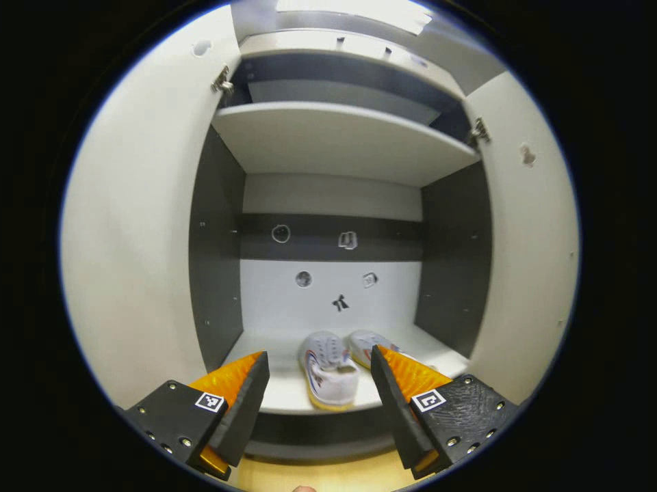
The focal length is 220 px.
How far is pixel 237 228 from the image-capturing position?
1.464 ft

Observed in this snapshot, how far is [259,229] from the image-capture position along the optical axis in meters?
0.484

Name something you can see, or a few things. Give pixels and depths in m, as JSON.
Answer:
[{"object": "shoe cabinet", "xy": [347, 141], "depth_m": 0.331}]

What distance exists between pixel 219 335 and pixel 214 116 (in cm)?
39.2

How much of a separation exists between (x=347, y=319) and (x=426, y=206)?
410 mm

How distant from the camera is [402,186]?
563 mm

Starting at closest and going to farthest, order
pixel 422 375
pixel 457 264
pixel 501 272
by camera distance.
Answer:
pixel 422 375 < pixel 501 272 < pixel 457 264

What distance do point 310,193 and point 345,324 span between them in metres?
0.388

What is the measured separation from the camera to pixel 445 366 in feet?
1.084

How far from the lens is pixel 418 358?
1.234ft

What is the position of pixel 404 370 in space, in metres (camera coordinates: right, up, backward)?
(0.047, -0.085, -0.106)

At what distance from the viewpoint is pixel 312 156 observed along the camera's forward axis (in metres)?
0.395

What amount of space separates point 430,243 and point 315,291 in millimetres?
334

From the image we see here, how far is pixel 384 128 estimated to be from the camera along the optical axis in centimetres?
28.1

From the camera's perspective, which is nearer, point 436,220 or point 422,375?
point 422,375

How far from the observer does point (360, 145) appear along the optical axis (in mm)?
348

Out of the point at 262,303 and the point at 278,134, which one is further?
the point at 262,303

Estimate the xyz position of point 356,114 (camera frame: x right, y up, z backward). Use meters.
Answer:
(0.041, 0.206, -0.249)
